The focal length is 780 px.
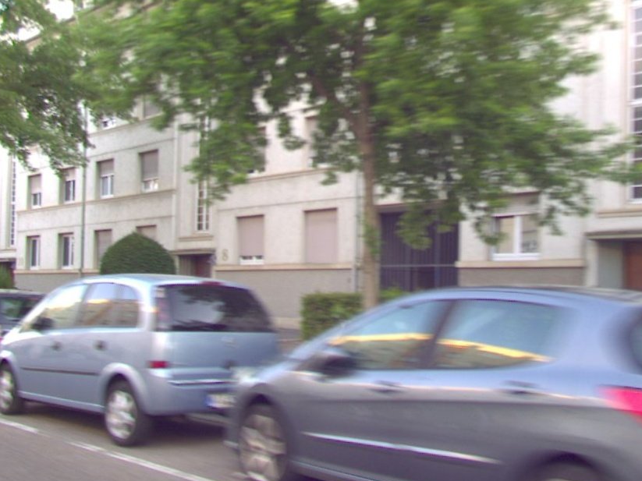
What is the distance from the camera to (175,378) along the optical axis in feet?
23.2

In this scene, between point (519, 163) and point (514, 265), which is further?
point (514, 265)

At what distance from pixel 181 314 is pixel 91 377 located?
1.23 metres

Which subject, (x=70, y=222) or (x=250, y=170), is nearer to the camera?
(x=250, y=170)

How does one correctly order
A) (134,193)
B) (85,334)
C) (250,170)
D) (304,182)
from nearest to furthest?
(85,334) < (250,170) < (304,182) < (134,193)

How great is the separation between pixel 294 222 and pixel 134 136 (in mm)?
10882

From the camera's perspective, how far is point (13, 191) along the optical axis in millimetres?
42939

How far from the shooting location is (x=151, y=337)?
7.06 m

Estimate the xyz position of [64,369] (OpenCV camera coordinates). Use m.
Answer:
(-2.59, 1.27, 7.98)

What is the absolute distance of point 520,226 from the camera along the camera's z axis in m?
19.6

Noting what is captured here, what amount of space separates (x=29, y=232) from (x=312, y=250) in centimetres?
2085

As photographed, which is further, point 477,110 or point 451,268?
point 451,268

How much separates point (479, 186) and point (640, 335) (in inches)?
333

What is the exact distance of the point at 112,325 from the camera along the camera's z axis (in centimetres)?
761

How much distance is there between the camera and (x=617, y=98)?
58.8 feet

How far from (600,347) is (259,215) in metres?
23.4

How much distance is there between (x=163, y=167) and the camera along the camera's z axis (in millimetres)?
31511

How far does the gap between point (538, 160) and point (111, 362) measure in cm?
793

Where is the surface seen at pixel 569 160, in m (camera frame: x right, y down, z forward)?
(4.08, -1.28, 12.59)

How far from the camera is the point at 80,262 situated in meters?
36.0

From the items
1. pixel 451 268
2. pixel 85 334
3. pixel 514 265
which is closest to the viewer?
pixel 85 334

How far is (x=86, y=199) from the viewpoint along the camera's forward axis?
118 feet

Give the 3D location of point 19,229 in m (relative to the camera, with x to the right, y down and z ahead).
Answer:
(-15.49, -0.51, 41.10)
